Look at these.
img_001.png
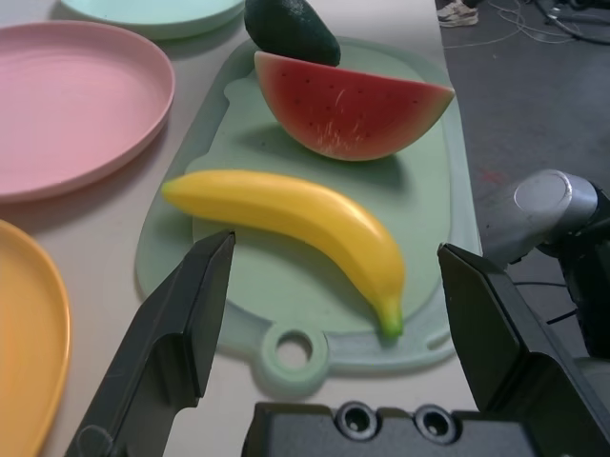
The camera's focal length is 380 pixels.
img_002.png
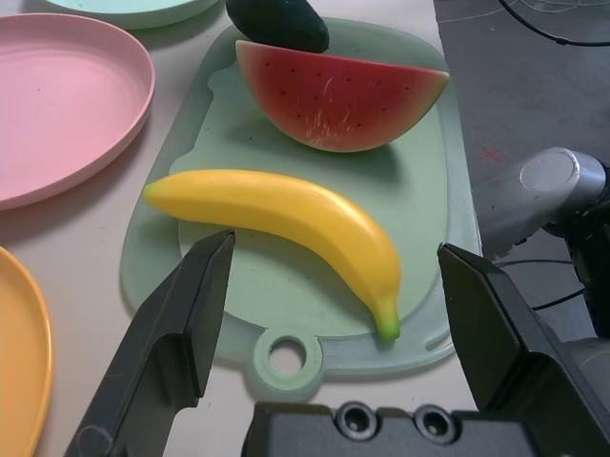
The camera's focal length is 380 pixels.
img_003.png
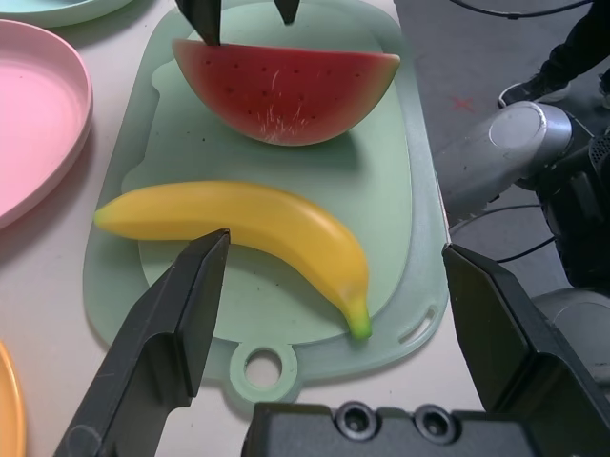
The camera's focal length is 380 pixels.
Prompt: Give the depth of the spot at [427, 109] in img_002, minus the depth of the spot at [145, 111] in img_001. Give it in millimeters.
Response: -63 mm

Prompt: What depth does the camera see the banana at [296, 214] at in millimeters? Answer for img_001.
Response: 233 mm

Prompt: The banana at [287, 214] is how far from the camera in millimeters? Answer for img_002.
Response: 221 mm

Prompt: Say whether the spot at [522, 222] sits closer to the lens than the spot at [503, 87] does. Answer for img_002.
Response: yes

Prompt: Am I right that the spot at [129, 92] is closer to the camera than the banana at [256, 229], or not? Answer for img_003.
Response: no

